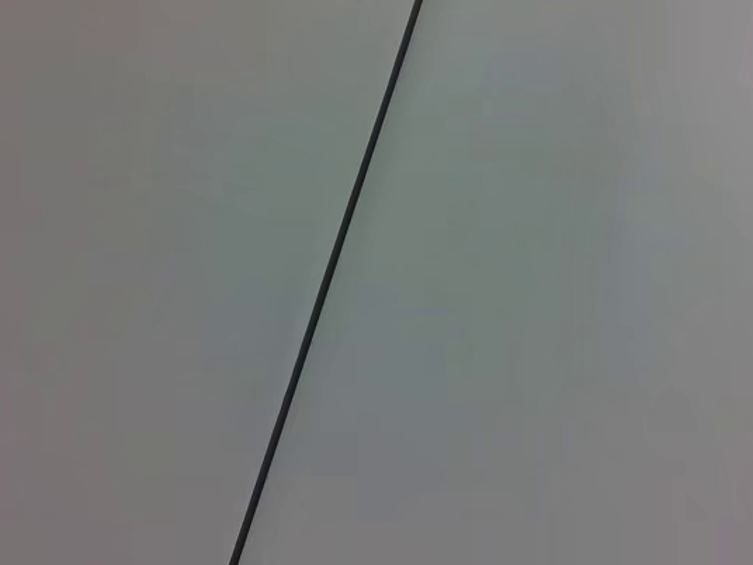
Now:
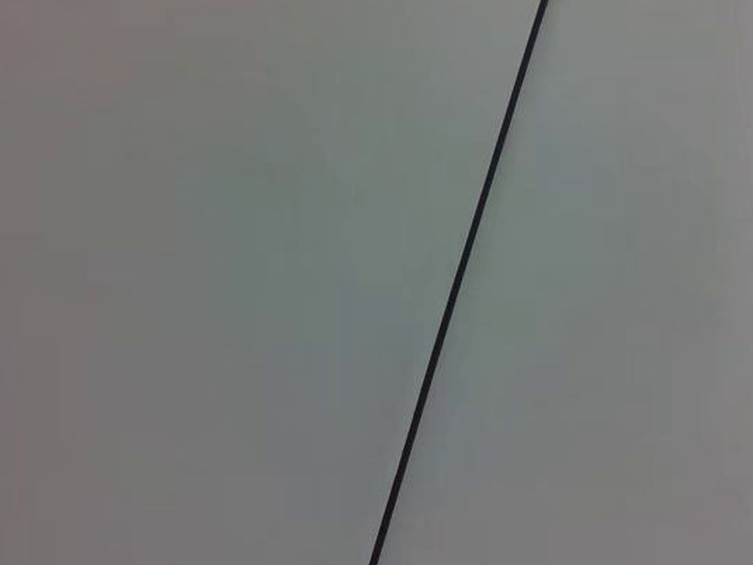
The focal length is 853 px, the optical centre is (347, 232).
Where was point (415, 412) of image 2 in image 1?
[305, 329]
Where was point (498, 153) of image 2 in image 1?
[393, 69]
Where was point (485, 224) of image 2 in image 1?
[379, 141]
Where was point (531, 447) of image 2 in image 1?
[420, 362]
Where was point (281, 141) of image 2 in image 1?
[167, 50]
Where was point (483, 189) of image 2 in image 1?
[378, 105]
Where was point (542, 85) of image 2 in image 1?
[440, 0]
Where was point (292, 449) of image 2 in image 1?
[177, 365]
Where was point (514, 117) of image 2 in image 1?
[411, 32]
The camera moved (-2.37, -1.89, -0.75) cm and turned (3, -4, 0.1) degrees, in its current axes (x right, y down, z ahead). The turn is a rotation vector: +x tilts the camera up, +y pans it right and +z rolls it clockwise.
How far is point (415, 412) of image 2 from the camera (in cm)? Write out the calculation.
Match in image 1: (305, 329)
Lens distortion: small
Corrected for the turn = (305, 329) rotated by (-3, 4, -0.1) degrees = (365, 374)
Parallax in x = 365 - 415 = -50 px
Pixels from centre = 365 - 347 = 18 px
Depth = (focal length * move right - pixels from centre * move ahead) / parallax = (853 * (-2.37) - 18 * (-0.75)) / (-50) = (-2021.61 - (-13.5)) / (-50) = -2008.11 / (-50) = 40.2 cm
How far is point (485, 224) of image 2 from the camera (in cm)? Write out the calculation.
Match in image 1: (379, 141)
Lens distortion: small
Corrected for the turn = (379, 141) rotated by (-3, 4, -0.1) degrees = (439, 186)
Parallax in x = 439 - 485 = -46 px
Pixels from centre = 439 - 347 = 92 px
Depth = (focal length * move right - pixels from centre * move ahead) / parallax = (853 * (-2.37) - 92 * (-0.75)) / (-46) = (-2021.61 - (-69)) / (-46) = -1952.61 / (-46) = 42.4 cm
